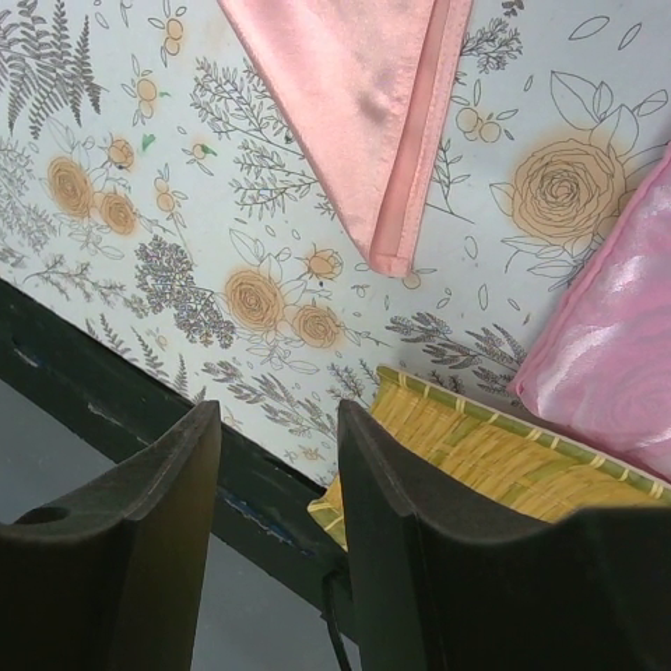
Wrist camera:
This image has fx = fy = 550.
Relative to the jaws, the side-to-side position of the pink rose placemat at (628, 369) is 13.9 centimeters right.
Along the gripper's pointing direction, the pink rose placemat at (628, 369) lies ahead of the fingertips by 5.0 centimeters.
